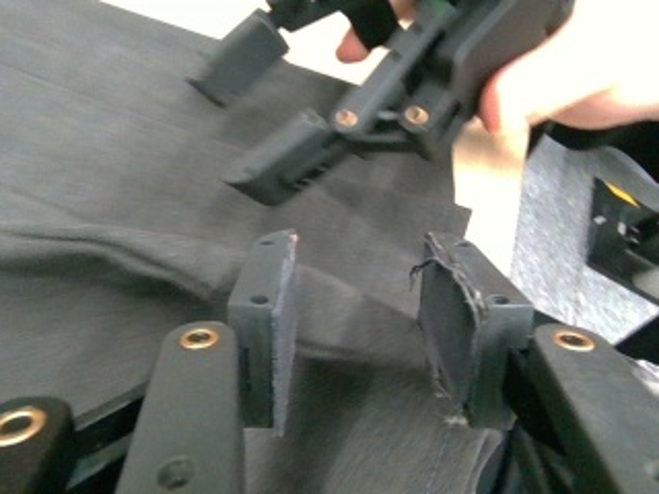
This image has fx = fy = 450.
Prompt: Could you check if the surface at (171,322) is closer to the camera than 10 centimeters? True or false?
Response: False.

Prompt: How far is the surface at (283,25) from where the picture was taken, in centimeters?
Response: 18.1

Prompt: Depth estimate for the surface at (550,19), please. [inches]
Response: 6.0

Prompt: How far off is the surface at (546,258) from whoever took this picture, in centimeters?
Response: 103.7

